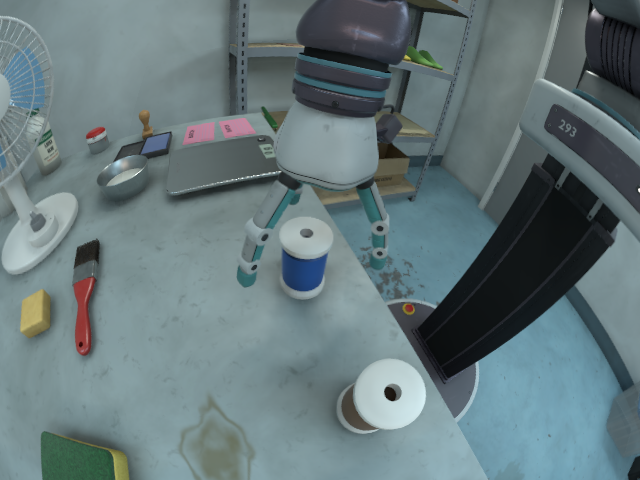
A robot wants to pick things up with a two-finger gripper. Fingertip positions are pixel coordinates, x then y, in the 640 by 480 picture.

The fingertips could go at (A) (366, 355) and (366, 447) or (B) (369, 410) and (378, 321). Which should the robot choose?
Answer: A

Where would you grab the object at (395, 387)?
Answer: [[356, 361], [399, 439]]

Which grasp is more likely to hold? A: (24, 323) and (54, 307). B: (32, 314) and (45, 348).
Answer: A

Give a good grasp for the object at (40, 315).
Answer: [[23, 337], [54, 323]]

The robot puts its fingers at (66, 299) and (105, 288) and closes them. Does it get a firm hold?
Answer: Yes

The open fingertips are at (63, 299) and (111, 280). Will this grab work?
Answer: Yes

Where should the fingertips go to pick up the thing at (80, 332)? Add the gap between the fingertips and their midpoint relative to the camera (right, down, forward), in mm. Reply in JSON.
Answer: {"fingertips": [[70, 289], [102, 279]], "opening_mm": 58, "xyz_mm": [-306, 58, 233]}

